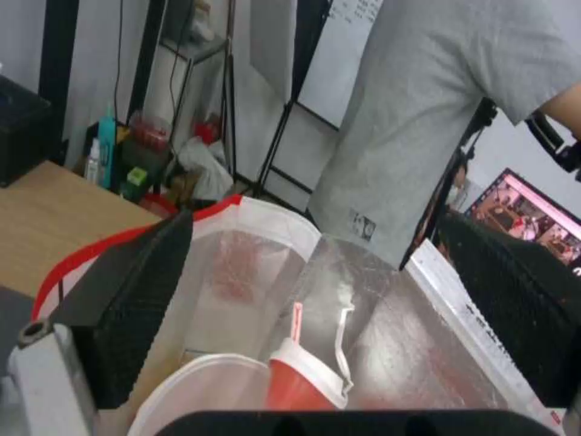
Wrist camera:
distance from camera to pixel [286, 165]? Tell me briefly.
The camera sees pixel [286, 165] at a depth of 2.99 meters.
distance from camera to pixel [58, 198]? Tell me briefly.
The camera sees pixel [58, 198] at a depth of 0.56 meters.
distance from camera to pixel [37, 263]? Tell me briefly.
The camera sees pixel [37, 263] at a depth of 0.46 meters.
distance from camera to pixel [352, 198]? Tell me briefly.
The camera sees pixel [352, 198] at a depth of 0.82 meters.
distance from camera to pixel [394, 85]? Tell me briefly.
The camera sees pixel [394, 85] at a depth of 0.74 meters.
